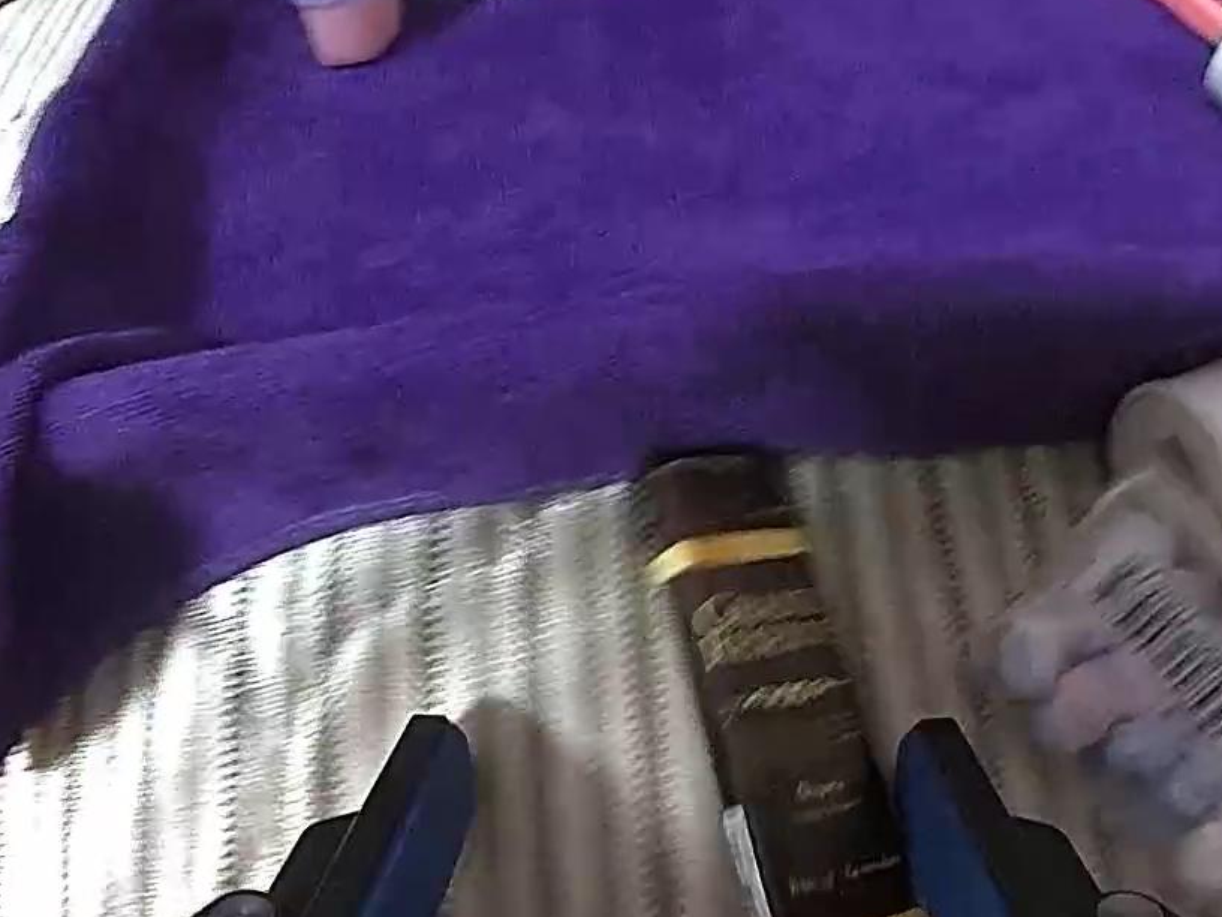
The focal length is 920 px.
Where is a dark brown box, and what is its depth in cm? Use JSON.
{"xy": [792, 737], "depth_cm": 11.3}
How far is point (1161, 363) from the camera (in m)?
0.127
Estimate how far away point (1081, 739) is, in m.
0.115
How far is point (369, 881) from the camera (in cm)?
8.1
